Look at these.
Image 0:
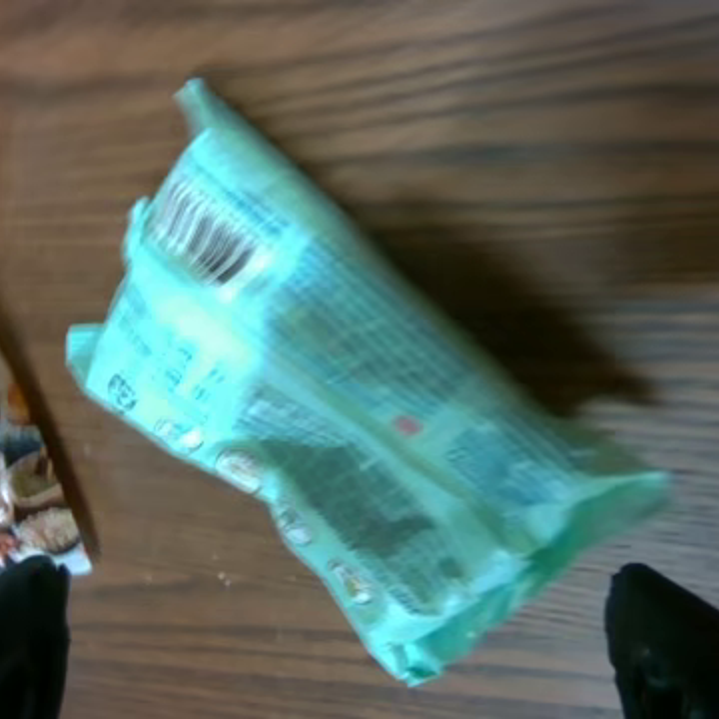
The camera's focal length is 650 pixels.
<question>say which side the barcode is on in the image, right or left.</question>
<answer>left</answer>
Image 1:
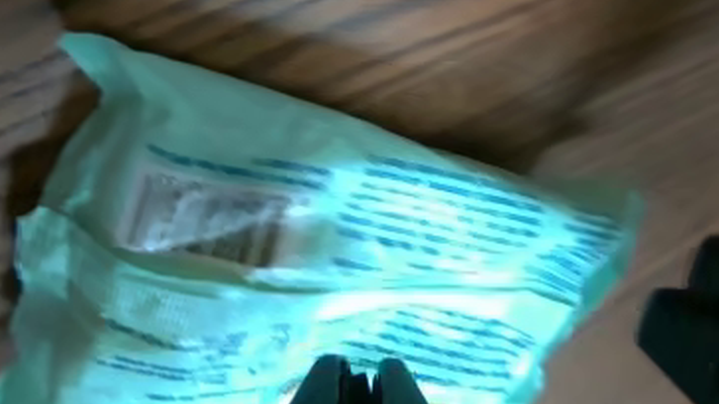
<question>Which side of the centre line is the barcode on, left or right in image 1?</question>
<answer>left</answer>
